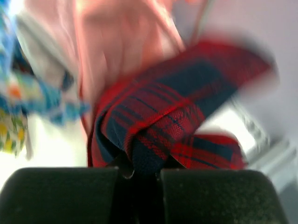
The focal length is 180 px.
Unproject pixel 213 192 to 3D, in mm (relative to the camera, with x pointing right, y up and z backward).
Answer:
(13, -16, -36)

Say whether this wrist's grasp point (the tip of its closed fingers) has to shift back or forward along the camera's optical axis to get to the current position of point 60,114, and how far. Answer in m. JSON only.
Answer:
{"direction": "forward", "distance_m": 0.126}

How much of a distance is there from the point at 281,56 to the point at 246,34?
0.117m

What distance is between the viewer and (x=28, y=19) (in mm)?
184

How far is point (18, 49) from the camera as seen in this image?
20.1cm

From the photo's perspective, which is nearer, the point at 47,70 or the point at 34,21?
the point at 34,21

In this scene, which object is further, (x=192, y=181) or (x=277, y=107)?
(x=277, y=107)

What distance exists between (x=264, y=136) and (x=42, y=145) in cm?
64.0

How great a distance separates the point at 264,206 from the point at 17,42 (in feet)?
0.816

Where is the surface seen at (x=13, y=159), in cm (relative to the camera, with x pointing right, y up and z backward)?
(-34.0, -11.8, -44.9)

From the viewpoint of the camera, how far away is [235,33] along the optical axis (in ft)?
1.816

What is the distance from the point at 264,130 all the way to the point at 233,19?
1.174 ft

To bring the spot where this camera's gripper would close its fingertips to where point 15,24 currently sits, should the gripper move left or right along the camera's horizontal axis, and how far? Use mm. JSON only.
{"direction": "left", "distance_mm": 131}

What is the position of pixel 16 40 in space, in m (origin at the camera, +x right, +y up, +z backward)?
(-0.143, 0.076, -0.194)

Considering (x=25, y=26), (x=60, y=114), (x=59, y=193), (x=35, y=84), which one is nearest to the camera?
(x=59, y=193)

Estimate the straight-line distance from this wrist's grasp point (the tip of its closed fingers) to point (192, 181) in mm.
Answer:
106

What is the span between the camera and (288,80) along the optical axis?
478mm

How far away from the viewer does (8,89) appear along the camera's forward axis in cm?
19.9

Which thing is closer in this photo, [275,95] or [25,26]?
[25,26]

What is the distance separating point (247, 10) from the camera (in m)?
0.495

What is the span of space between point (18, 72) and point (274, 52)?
56.3 centimetres

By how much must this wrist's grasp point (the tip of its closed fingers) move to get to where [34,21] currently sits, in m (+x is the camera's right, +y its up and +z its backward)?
(-0.119, 0.114, -0.041)

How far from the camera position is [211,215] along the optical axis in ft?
0.119

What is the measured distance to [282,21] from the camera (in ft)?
1.418

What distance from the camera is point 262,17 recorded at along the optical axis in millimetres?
468

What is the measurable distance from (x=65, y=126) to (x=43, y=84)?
28.9 cm

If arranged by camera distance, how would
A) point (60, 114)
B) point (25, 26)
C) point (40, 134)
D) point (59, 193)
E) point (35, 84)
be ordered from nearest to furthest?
point (59, 193), point (25, 26), point (35, 84), point (60, 114), point (40, 134)
